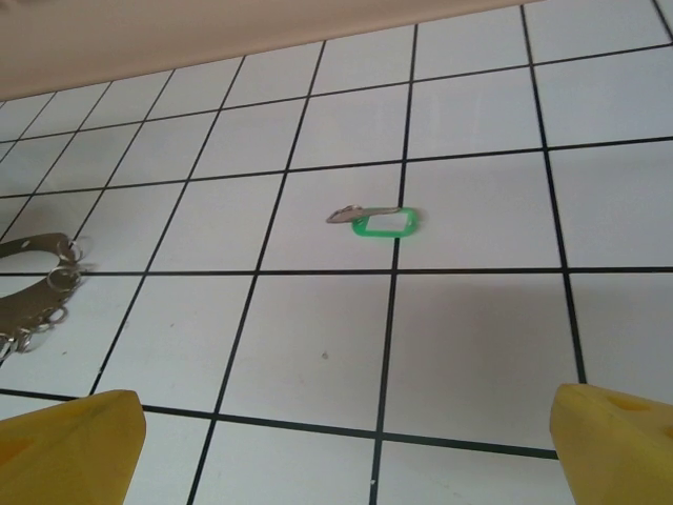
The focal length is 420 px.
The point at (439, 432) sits 8 inches from the camera.
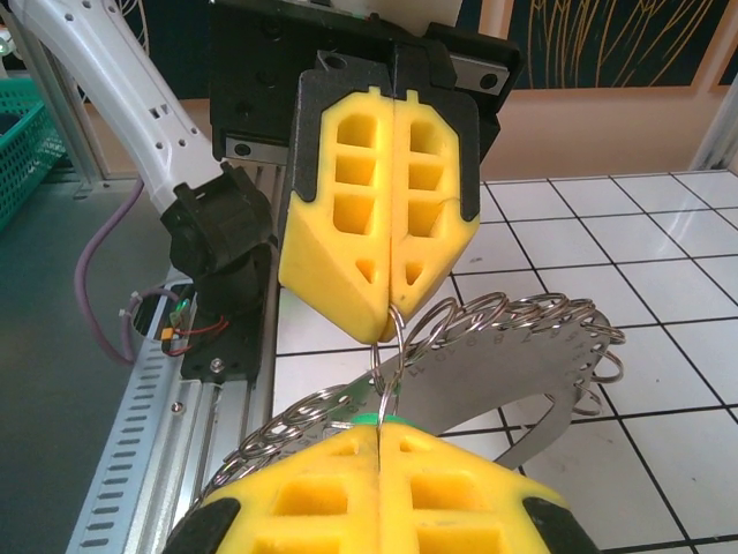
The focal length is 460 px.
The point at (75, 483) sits 14 inches from the camera.
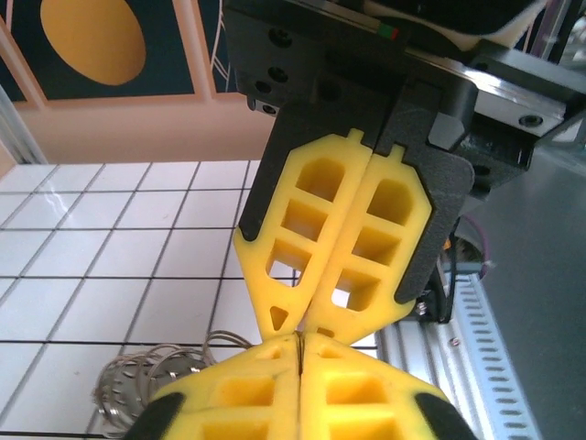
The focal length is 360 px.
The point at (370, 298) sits 4 inches from the camera.
